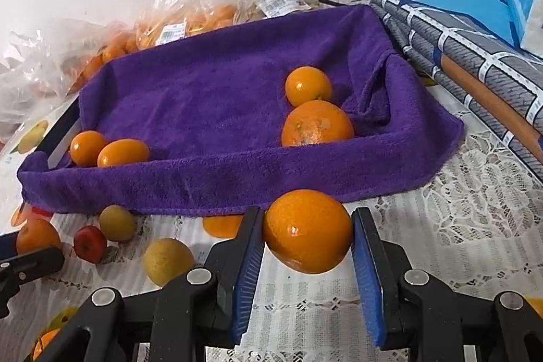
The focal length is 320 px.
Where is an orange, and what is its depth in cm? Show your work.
Location: (306, 225)
Edges: (269, 207), (345, 253)
Size in pixels = sqrt((345 - 269)^2 + (253 - 207)^2) = 89 px
Actual size: about 3.1 cm
Depth = focal length * actual size / size in pixels = 320 * 3.1 / 89 = 11.1 cm
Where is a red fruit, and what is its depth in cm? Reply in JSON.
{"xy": [88, 241], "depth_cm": 16.0}
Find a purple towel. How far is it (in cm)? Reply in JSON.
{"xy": [204, 100], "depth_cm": 28.2}
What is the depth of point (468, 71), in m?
0.19
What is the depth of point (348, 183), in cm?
16.5
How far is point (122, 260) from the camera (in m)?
0.17
